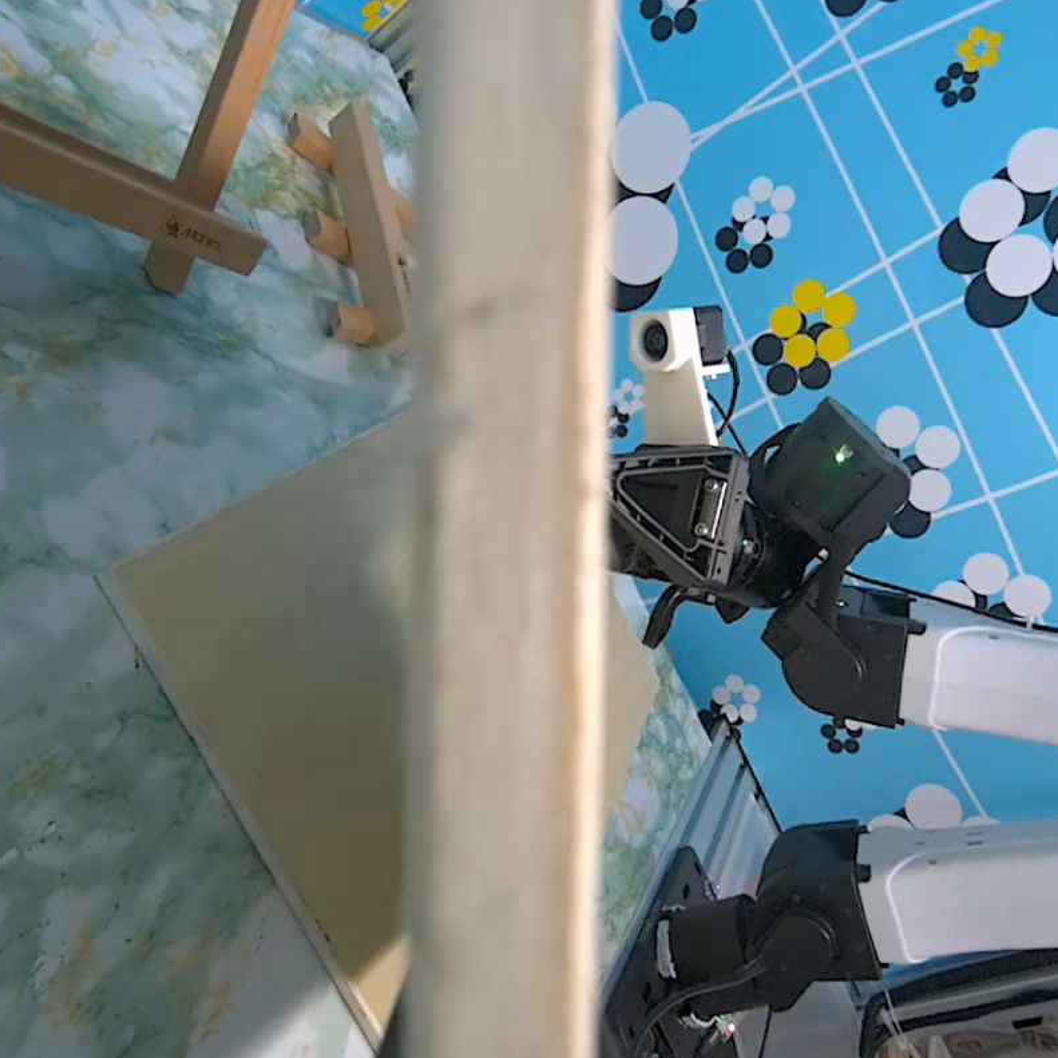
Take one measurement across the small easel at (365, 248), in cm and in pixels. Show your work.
Real size ~ 18.4 cm
Opposite edges: (340, 111), (385, 350)
Size in pixels = sqrt((385 - 340)**2 + (350 - 111)**2) = 243 px
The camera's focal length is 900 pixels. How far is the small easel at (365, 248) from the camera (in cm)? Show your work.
Distance from the camera = focal length * real size / size in pixels = 900 * 18.4 / 243 = 68.1 cm
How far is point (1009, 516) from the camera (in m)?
0.766
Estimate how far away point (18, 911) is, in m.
0.296
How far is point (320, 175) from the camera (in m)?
0.705
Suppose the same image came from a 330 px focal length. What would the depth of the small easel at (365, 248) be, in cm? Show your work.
Distance from the camera = focal length * real size / size in pixels = 330 * 18.4 / 243 = 25.0 cm
